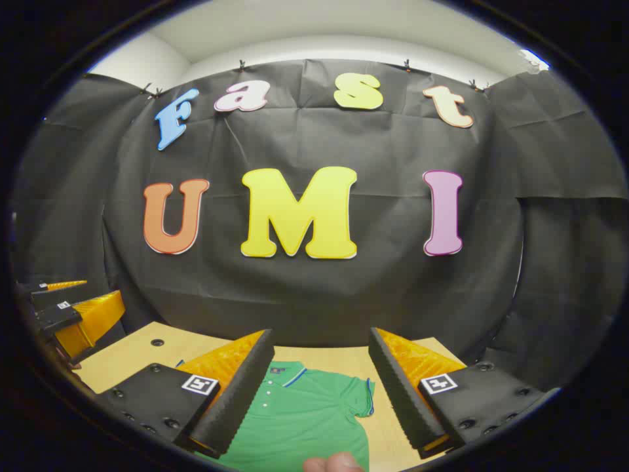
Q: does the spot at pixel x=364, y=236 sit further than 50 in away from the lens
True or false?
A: false
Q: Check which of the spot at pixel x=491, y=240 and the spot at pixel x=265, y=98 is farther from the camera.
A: the spot at pixel x=265, y=98
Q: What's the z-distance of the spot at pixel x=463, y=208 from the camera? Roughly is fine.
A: about 23 in
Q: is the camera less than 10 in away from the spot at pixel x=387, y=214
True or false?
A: false
